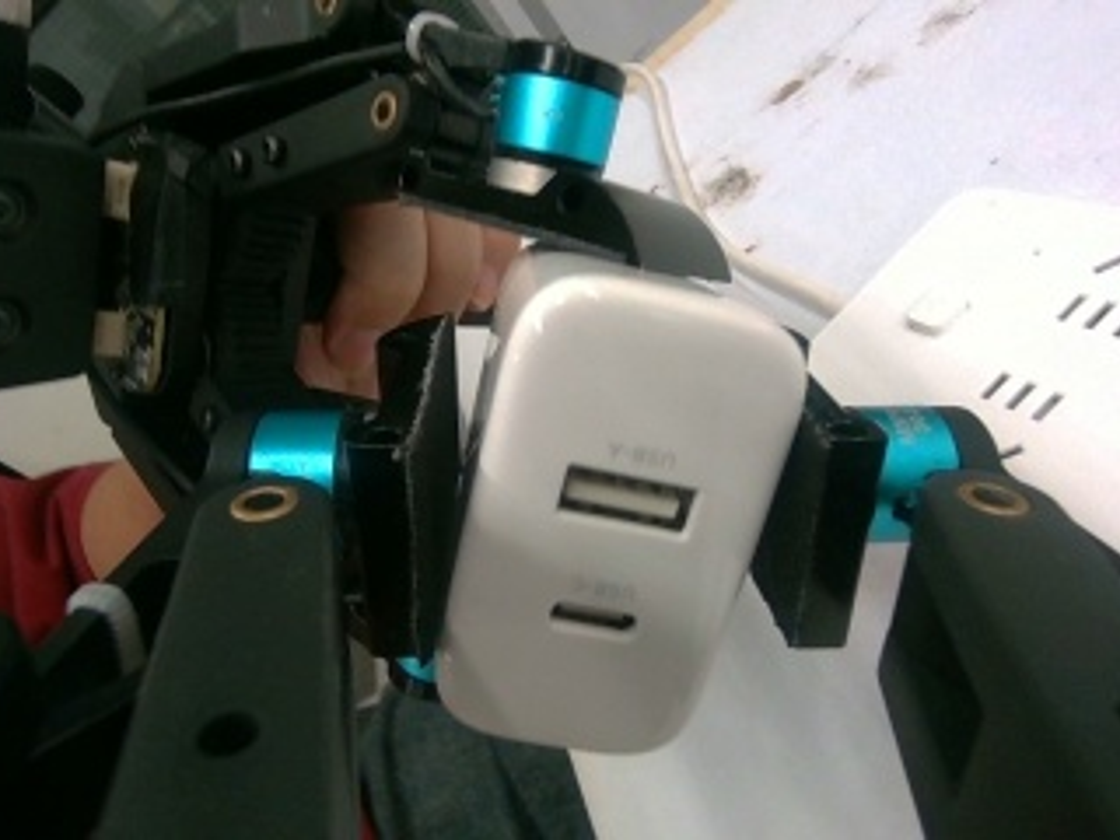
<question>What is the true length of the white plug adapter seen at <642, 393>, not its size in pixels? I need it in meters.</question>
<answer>about 0.058 meters</answer>
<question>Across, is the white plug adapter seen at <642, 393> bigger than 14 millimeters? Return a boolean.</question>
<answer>true</answer>
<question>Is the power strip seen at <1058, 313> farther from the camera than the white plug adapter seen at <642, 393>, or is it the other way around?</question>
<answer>the power strip</answer>
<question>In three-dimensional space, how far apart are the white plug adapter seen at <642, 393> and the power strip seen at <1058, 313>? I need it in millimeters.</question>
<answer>about 146 millimeters</answer>
